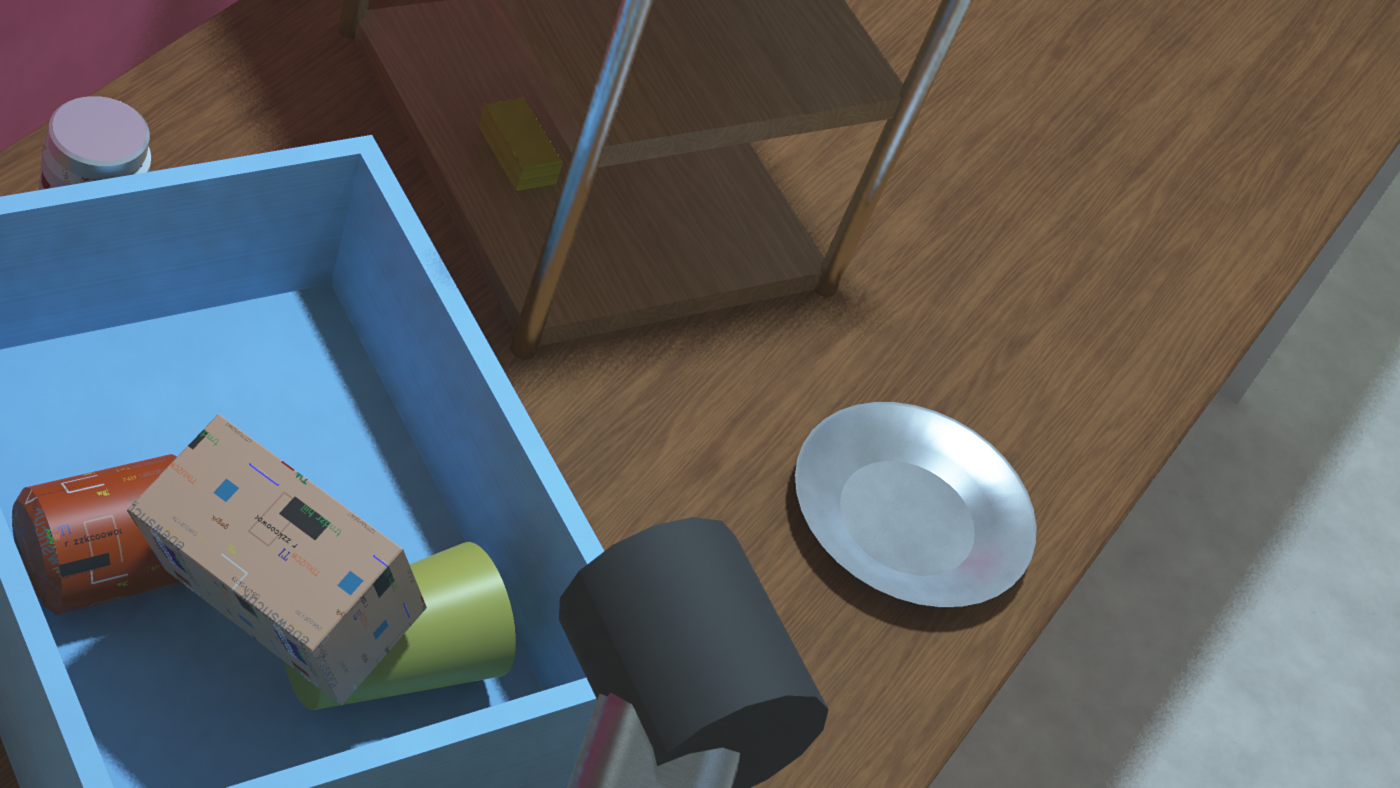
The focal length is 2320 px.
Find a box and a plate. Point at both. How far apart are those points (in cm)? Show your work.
Box: at (279, 558), depth ≈ 115.0 cm
Plate: at (915, 504), depth ≈ 147.7 cm
Offset across the image ≈ 34.6 cm
Depth offset = 147.7 − 115.0 = 32.7 cm
Straight-line distance = √(offset across the image² + depth offset²) = √(34.6² + 32.7²) = 47.6 cm
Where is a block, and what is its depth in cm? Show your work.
Location: (520, 144)
Opposite edges: (495, 102), (545, 185)
Span in pixels = √((545 − 495)² + (185 − 102)²) = 97 px
Physical span ≈ 6.7 cm
Distance from the camera = focal length × physical span ÷ span in pixels = 2320 × 6.7 ÷ 97 = 160.2 cm
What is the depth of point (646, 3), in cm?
125.2
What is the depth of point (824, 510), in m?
1.443
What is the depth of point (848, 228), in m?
1.532
